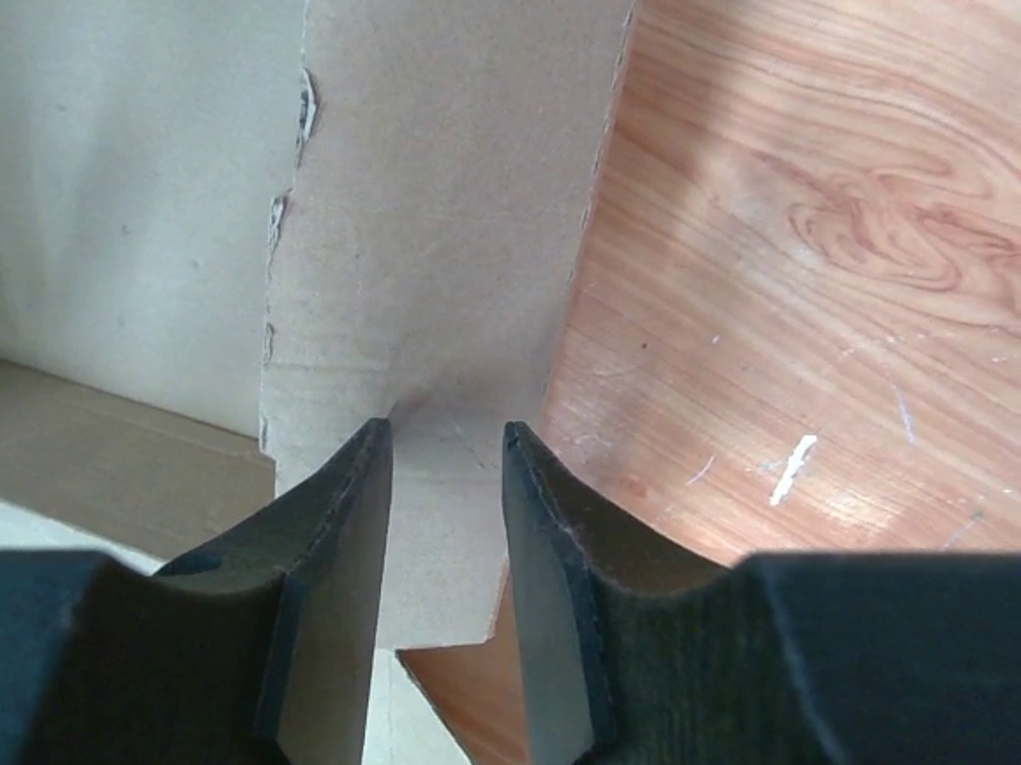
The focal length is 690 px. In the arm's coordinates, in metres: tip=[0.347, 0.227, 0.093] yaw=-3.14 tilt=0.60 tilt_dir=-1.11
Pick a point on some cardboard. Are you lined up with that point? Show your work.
Cardboard: at (466, 50)
Spot straight below the gripper: (428, 427)
Gap right in the picture ≈ 0.009 m
Gap up in the picture ≈ 0.077 m
Picture right, in the arm's axes = (cos(yaw), sin(yaw)) = (cos(-3.14), sin(-3.14)) = (-1.000, -0.002)
Picture up, in the arm's axes = (-sin(yaw), cos(yaw)) = (0.002, -1.000)
Move = gap right × picture right + gap up × picture up = 0.009 × (-1.000, -0.002) + 0.077 × (0.002, -1.000) = (-0.009, -0.077) m
Goal = tip + move = (0.347, 0.227) + (-0.009, -0.077) = (0.338, 0.150) m
Length of the move = √((-0.009)² + (-0.077)²) = 0.078 m
Lined up (within 0.02 m)? 0.078 ≥ 0.02, so no
